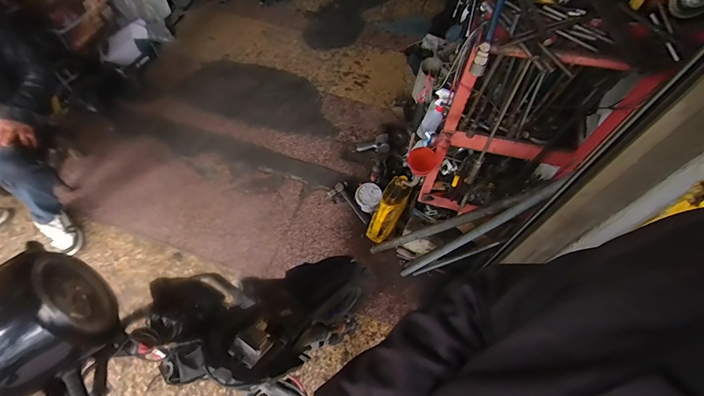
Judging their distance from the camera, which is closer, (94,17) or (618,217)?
(618,217)

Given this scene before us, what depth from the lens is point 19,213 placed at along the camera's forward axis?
5.513 ft

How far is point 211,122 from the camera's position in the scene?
6.511 feet

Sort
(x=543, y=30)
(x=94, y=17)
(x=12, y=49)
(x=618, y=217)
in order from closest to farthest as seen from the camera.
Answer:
(x=543, y=30)
(x=618, y=217)
(x=12, y=49)
(x=94, y=17)

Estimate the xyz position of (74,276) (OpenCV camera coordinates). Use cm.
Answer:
(-39.3, 11.1, 48.1)

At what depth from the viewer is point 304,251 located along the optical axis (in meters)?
1.628

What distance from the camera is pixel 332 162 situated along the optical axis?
191.0 cm

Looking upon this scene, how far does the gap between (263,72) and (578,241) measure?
2.076 meters

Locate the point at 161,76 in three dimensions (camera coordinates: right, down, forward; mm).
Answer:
(-1282, -814, 2285)

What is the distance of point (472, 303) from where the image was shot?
0.377 m

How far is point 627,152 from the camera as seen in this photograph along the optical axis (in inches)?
22.52

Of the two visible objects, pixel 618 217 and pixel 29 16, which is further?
pixel 29 16

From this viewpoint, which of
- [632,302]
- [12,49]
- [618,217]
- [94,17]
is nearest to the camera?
[632,302]

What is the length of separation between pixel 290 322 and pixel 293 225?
876 mm

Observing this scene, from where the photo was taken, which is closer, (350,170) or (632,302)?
(632,302)

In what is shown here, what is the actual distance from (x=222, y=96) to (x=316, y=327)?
165.8 cm

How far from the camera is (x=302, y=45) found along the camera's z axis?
2538 millimetres

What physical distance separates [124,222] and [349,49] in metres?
1.862

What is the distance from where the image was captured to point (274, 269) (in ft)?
5.159

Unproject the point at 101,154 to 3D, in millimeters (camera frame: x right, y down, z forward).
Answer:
(-1367, -236, 1850)

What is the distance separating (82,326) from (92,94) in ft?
7.152

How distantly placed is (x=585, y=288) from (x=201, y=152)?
1.930 meters

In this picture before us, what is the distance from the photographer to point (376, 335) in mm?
1446
